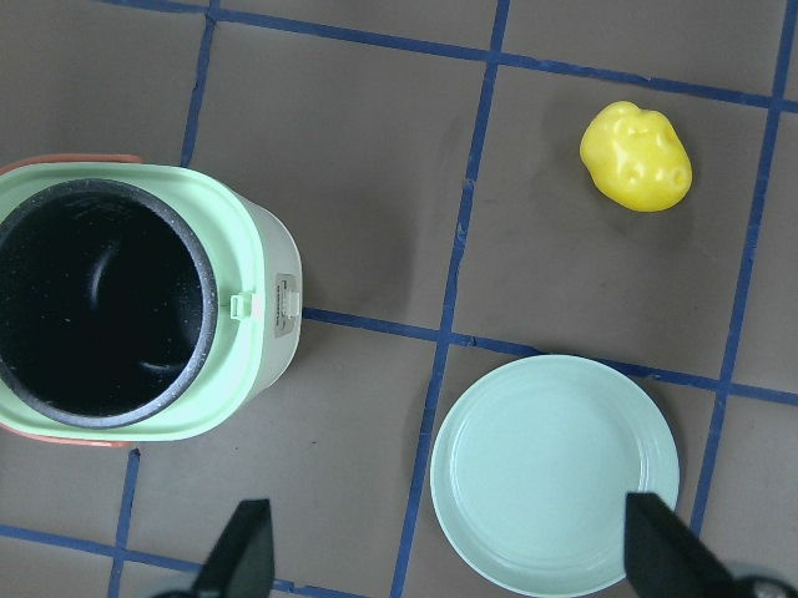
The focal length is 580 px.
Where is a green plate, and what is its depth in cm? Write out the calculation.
Location: (544, 445)
Opposite edges: (480, 574), (620, 375)
Apparent size = √((620 - 480)² + (574 - 375)²) = 243 px
Actual size ≈ 20.2 cm
Depth = focal length · actual size / apparent size = 580 · 20.2 / 243 = 48.2 cm
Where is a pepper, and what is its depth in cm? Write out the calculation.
Location: (632, 155)
Opposite edges: (607, 106), (662, 209)
Apparent size = √((662 - 607)² + (209 - 106)²) = 117 px
Actual size ≈ 9.2 cm
Depth = focal length · actual size / apparent size = 580 · 9.2 / 117 = 45.6 cm
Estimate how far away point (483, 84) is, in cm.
48.9
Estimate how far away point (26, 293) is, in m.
0.362
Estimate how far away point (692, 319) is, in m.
0.487
